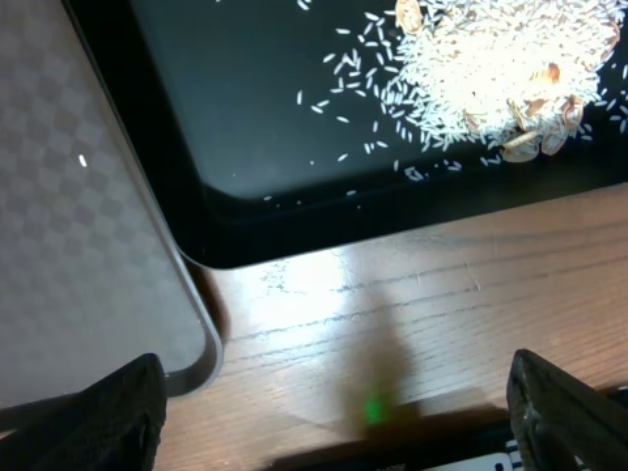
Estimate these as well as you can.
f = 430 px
Query: How much lateral travel brings the tool tip in line with the black tray at (232, 51) in cm? Round it. Use signs: + is right.
Result: -5
Query: Tell me the along-axis distance from the gripper's tips to the black tray at (232, 51). In cm, please. Round it.
Result: 17
Query: Gripper-frame vertical error to the black tray at (232, 51) in cm? Round it. Count up as positive.
Result: 7
